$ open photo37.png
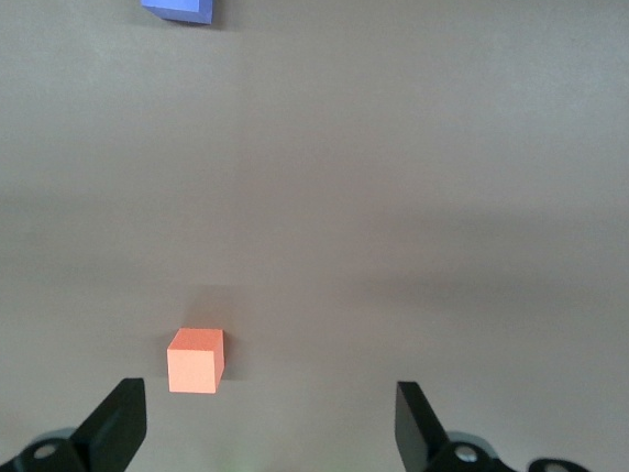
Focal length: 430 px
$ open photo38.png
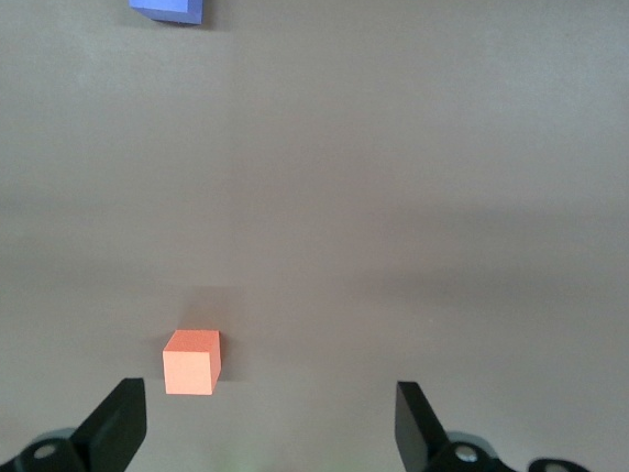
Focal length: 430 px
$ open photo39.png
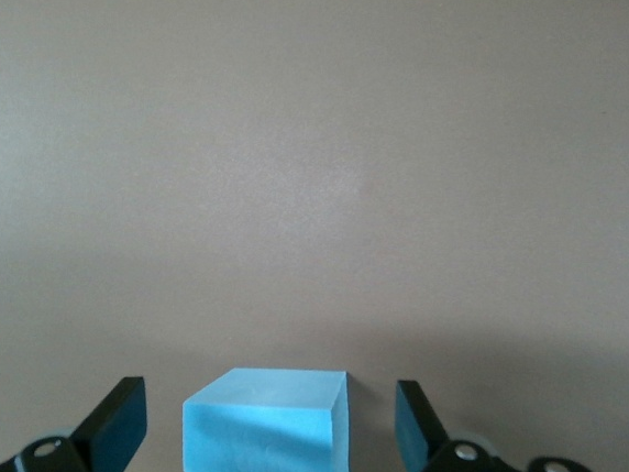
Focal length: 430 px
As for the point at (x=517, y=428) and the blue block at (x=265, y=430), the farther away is the point at (x=517, y=428).
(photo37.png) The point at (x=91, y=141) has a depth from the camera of 515 millimeters.
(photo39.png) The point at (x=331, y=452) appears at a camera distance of 158 millimeters.
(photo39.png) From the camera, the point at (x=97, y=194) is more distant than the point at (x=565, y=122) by 43 millimeters.
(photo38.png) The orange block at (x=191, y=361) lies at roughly 537 millimeters from the camera.
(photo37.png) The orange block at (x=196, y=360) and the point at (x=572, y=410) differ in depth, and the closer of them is the orange block at (x=196, y=360).
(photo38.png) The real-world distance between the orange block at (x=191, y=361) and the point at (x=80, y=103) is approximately 344 millimeters.
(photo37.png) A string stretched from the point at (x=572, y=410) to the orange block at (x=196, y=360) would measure 550 millimeters.
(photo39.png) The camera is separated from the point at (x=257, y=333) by 226 millimeters.
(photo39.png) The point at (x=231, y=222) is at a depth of 233 millimeters.
